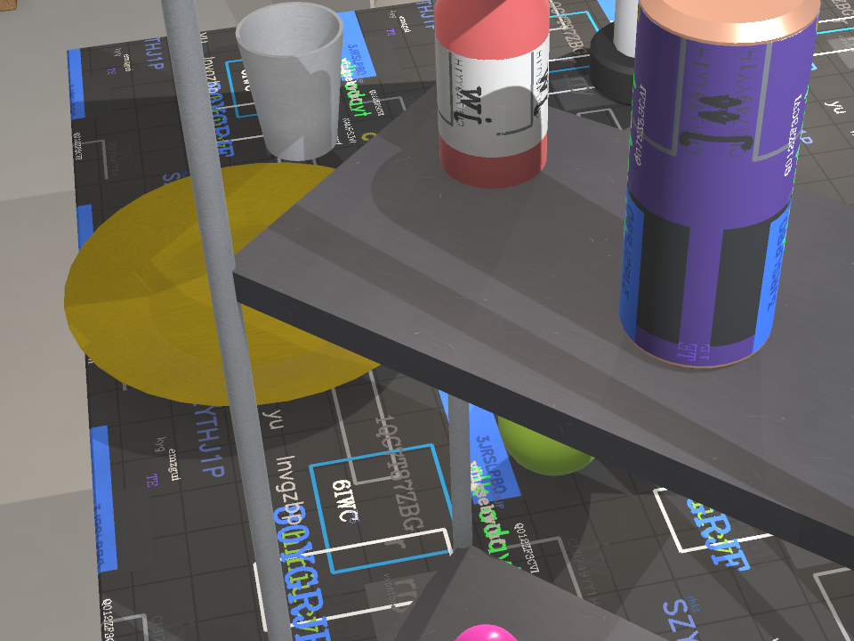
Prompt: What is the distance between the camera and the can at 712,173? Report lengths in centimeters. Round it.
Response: 46 cm.

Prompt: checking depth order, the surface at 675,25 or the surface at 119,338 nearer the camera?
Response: The surface at 675,25.

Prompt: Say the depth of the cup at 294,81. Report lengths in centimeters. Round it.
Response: 113 cm.

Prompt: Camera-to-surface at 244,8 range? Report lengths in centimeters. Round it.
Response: 320 cm.

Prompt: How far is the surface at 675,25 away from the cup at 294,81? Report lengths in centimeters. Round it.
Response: 71 cm.

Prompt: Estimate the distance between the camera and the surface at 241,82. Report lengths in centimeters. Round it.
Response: 127 cm.

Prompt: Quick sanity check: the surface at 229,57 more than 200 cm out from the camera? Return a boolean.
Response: False

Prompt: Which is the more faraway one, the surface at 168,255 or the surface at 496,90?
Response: The surface at 168,255.

